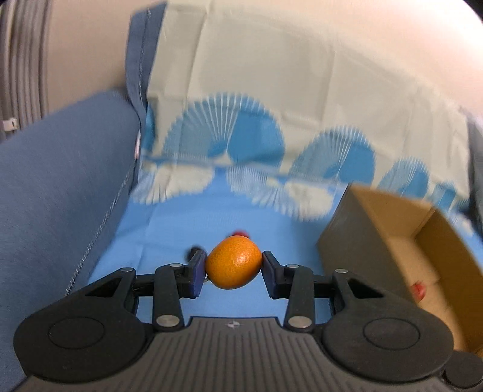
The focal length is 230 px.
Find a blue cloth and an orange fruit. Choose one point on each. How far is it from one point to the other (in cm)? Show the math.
Blue cloth: at (64, 170), depth: about 20.0 cm
Orange fruit: at (234, 263), depth: about 13.0 cm
Difference across the image: about 20.6 cm
Depth difference = 20.0 - 13.0 = 7.0 cm
Distance = sqrt(difference across the image^2 + depth difference^2) = sqrt(20.6^2 + 7.0^2) = 21.8 cm
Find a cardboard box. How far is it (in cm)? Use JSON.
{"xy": [411, 252], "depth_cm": 38.1}
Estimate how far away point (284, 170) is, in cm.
53.5
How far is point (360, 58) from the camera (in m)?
0.425
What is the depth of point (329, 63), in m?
0.430
